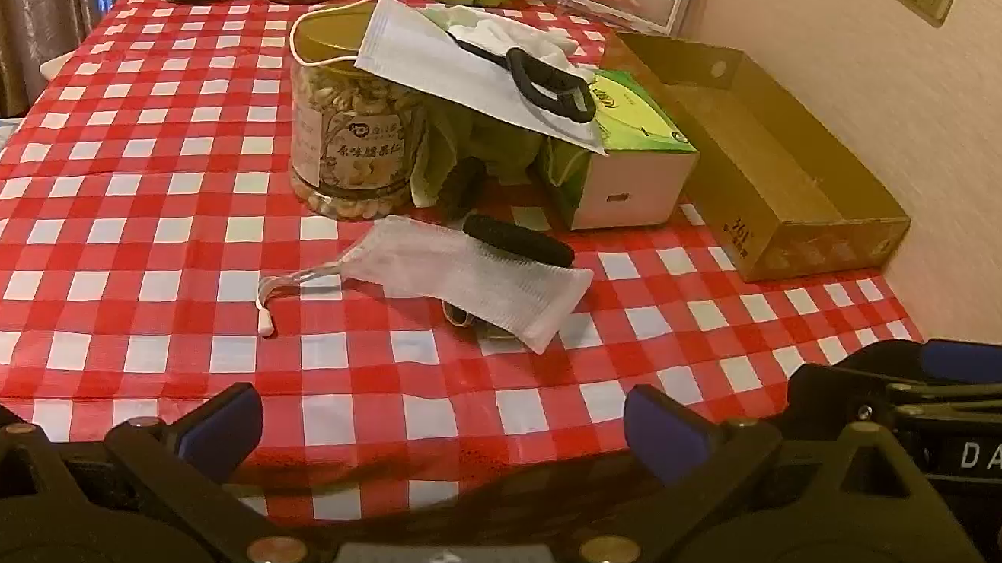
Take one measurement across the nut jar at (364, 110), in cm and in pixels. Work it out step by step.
True size ≈ 9.2 cm
Edges: (293, 109), (423, 111)
Apparent size = √((423 − 293)² + (111 − 109)²) = 130 px
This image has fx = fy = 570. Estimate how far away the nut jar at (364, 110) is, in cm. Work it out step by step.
Distance = focal length × true size / apparent size = 570 × 9.2 / 130 = 40.3 cm
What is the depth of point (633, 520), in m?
0.066
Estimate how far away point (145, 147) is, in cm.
45.2
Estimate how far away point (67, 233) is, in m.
0.365
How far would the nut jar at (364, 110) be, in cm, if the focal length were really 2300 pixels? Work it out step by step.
Distance = focal length × true size / apparent size = 2300 × 9.2 / 130 = 162.8 cm
